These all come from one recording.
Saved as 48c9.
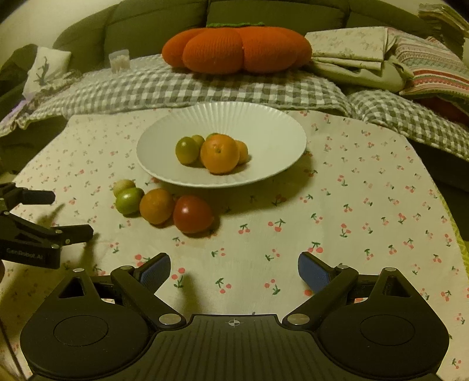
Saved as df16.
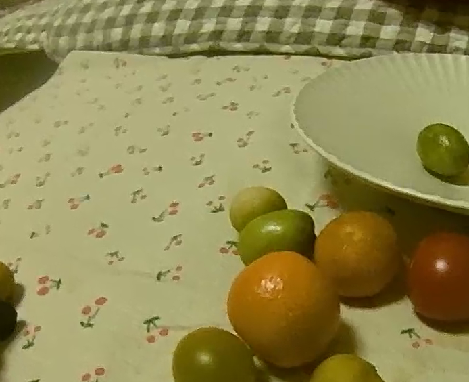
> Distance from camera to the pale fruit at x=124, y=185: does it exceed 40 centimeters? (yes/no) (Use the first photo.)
no
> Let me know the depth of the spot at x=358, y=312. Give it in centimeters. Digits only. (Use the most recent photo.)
19.4
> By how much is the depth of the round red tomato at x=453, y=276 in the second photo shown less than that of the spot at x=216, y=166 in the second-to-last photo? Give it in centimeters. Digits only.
4.6
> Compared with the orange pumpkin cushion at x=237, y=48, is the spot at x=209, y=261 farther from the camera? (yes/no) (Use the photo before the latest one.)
no
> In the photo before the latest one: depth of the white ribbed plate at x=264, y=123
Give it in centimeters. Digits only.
30.1
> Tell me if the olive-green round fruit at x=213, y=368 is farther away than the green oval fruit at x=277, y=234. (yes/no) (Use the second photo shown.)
no
